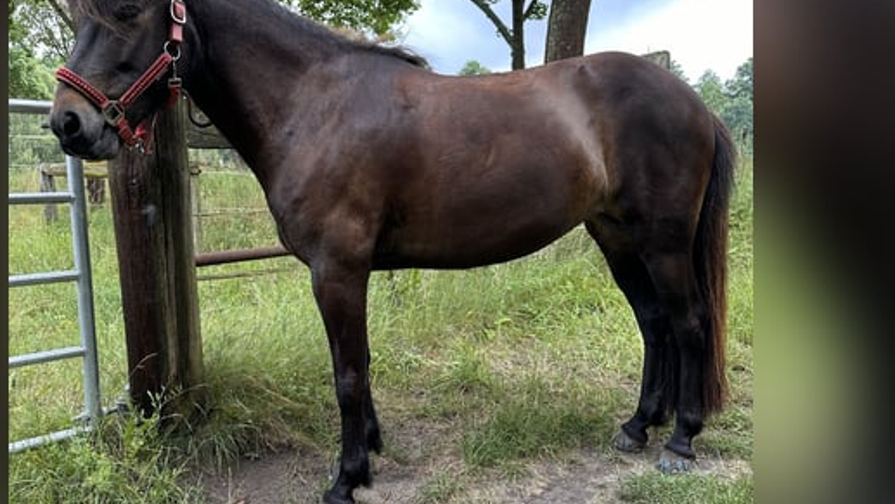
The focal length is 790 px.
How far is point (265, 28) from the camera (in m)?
2.277
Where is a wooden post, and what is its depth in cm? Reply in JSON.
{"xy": [158, 272], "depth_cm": 241.5}
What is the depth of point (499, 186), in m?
2.346
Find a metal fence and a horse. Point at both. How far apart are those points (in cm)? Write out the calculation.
Metal fence: at (61, 277), depth ≈ 236.4 cm
Horse: at (418, 168), depth ≈ 230.2 cm
Difference across the image ≈ 111.2 cm
Depth difference = 236.4 − 230.2 = 6.2 cm
Straight-line distance = √(difference across the image² + depth difference²) = √(111.2² + 6.2²) = 111.4 cm
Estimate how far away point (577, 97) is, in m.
2.471
